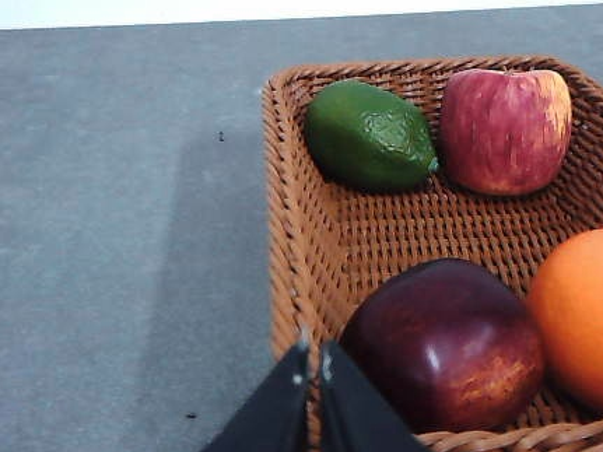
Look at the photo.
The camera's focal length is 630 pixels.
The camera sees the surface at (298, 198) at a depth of 27.9 cm.
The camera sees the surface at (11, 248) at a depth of 36.1 cm.
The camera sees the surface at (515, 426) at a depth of 22.4 cm.
